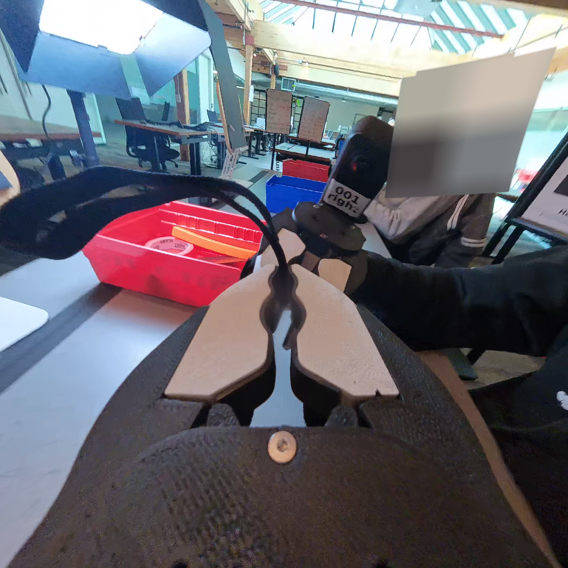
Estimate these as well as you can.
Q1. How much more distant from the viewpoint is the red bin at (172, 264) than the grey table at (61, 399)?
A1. Roughly 3.8 inches.

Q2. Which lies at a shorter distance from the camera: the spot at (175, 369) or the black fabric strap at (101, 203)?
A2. The spot at (175, 369) is closest.

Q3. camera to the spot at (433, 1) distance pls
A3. I'd estimate 120.8 inches.

